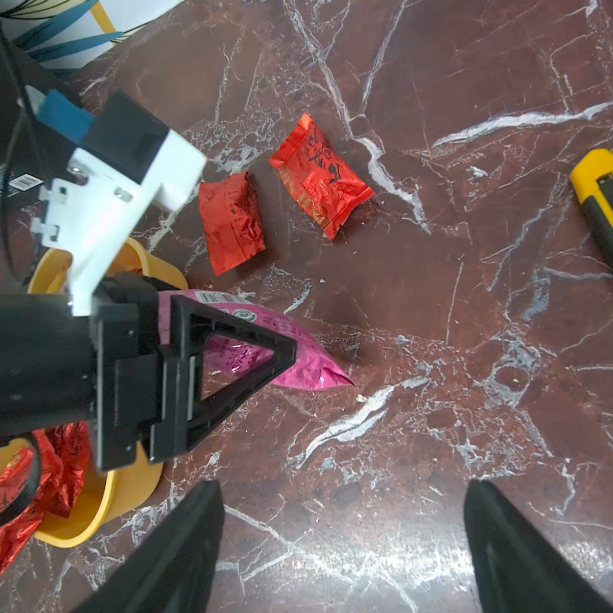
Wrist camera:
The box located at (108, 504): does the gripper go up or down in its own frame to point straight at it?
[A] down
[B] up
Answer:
[A]
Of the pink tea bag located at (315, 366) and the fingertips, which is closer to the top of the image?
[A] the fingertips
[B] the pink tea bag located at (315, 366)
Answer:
[B]
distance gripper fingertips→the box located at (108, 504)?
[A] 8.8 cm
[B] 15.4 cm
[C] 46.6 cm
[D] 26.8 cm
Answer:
[D]
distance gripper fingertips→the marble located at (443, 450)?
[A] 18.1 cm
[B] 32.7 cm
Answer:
[A]
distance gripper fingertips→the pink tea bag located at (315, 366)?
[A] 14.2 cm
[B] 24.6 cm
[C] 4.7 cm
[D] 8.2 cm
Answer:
[A]
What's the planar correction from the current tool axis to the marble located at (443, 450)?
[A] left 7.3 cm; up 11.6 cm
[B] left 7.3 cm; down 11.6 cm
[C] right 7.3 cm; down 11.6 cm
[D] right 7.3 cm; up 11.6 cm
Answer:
[C]
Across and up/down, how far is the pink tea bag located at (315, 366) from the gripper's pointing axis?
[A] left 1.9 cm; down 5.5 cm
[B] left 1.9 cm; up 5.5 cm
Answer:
[A]
